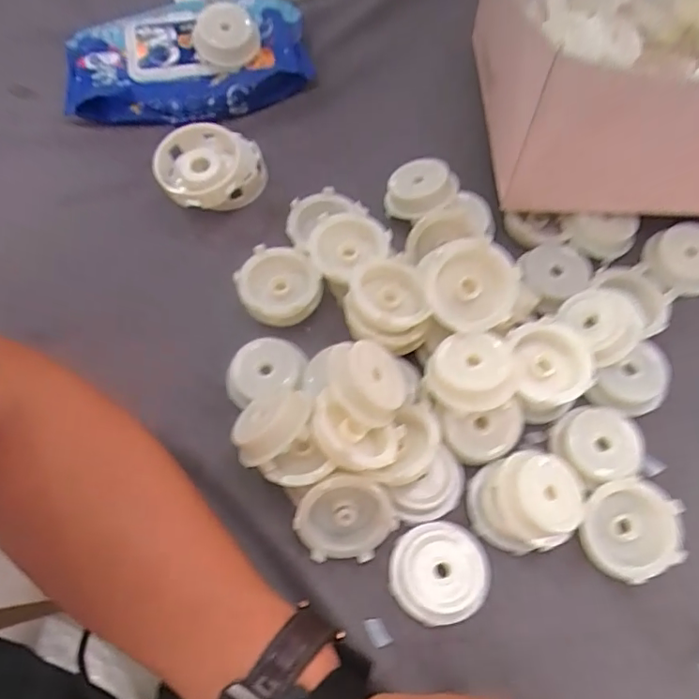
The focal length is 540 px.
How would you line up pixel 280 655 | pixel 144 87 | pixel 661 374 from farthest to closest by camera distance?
1. pixel 144 87
2. pixel 661 374
3. pixel 280 655

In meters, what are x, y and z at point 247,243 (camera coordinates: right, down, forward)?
(-0.080, -0.082, 0.424)

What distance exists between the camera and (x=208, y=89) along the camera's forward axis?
1.460ft

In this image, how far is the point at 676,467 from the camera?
33.6 centimetres

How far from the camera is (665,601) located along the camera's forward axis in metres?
0.304

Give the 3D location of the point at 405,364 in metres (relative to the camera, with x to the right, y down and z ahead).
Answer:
(0.037, 0.010, 0.357)

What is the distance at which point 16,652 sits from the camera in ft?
1.362

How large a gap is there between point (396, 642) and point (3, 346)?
26.7 cm

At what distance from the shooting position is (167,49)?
0.458 meters

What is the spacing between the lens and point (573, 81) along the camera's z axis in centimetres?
29.8

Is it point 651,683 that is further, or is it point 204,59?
point 204,59

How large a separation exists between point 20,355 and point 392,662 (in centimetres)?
26.5

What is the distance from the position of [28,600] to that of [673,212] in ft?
2.310

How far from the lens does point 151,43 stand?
0.463m

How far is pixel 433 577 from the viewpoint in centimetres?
29.8

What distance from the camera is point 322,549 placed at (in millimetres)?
309

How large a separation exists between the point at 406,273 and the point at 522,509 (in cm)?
16.2

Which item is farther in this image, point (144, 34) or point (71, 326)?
point (144, 34)

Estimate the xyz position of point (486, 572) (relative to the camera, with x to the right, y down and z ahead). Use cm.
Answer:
(7.9, 12.9, 30.6)

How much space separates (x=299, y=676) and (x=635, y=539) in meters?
0.203

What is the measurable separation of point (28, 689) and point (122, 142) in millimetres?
431

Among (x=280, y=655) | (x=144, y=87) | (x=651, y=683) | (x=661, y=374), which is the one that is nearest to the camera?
(x=280, y=655)

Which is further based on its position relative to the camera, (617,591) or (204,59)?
(204,59)
